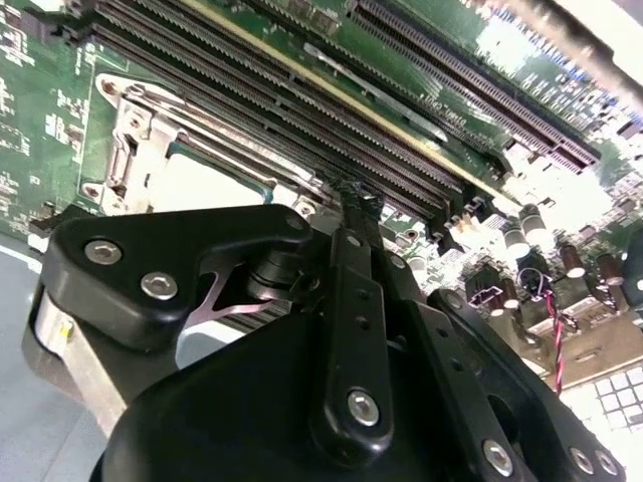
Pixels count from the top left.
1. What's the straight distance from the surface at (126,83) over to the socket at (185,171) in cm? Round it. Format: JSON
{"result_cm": 3}
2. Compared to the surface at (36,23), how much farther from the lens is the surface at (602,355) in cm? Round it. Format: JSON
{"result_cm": 5}
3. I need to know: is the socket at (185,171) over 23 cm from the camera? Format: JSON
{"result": false}
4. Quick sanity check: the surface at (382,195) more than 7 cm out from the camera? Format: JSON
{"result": true}
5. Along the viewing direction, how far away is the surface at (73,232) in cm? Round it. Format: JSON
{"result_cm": 7}
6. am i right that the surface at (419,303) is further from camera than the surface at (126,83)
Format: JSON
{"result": false}
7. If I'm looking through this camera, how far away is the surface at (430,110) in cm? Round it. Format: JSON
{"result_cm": 13}
